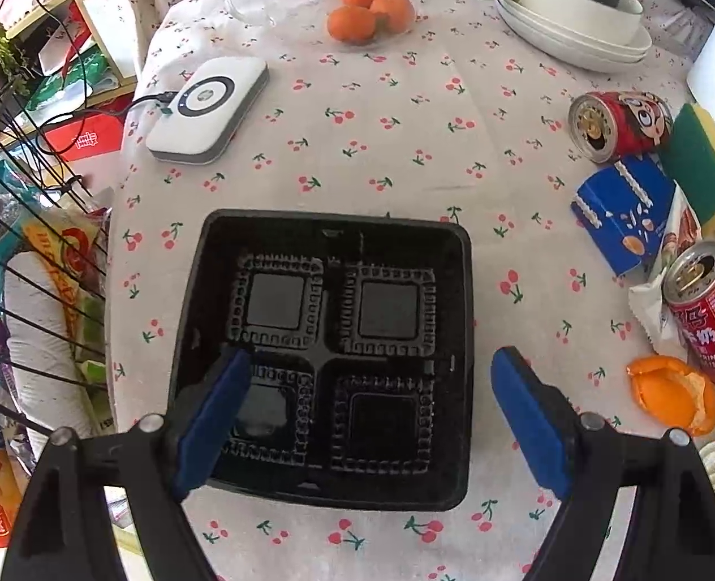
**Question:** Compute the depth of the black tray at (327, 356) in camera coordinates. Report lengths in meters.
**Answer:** 0.132 meters

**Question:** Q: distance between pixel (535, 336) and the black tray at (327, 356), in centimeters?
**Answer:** 10.2 centimeters

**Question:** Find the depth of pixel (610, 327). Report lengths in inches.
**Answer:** 6.1 inches

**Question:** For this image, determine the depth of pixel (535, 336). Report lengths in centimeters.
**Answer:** 15.6 centimeters

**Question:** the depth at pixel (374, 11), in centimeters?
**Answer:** 21.8 centimeters

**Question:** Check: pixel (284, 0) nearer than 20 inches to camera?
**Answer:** yes

